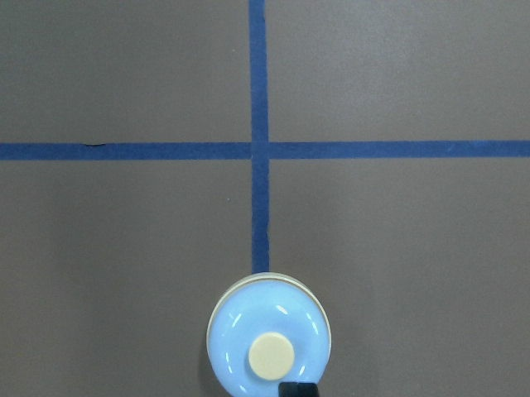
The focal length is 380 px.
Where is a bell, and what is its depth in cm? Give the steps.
Pixel: (269, 341)
Edge pixels: (206, 334), (330, 334)
Apparent size = 330 - 206 = 124 px
Actual size ≈ 5.9 cm
Distance from the camera = focal length * actual size / apparent size = 380 * 5.9 / 124 = 18.1 cm
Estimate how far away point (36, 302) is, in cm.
20.7
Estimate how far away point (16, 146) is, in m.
0.215
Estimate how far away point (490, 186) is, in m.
0.213
